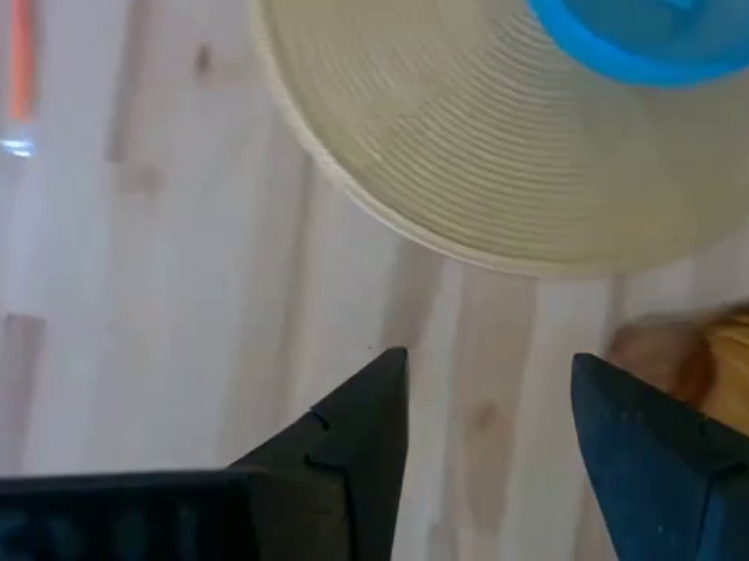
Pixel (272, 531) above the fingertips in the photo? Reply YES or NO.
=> NO
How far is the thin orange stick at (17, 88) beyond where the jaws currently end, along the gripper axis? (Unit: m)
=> 0.21 metres
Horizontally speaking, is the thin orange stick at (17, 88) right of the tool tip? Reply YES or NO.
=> NO
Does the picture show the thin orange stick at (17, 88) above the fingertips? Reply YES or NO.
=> YES
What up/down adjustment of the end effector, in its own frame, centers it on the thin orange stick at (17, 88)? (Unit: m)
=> 0.06 metres up
